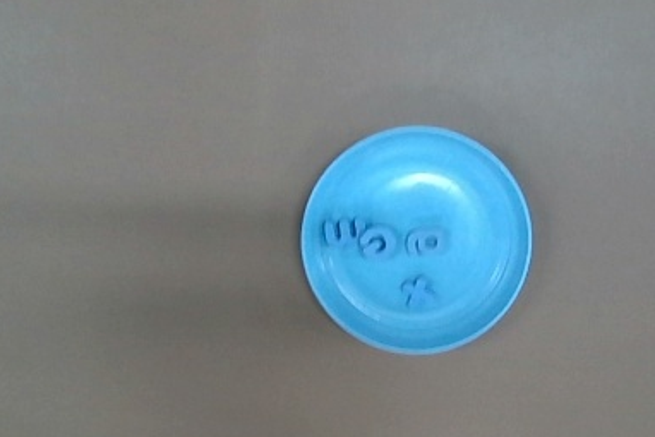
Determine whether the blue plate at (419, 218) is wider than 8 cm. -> Yes.
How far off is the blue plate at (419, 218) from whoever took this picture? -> 58.9 cm.
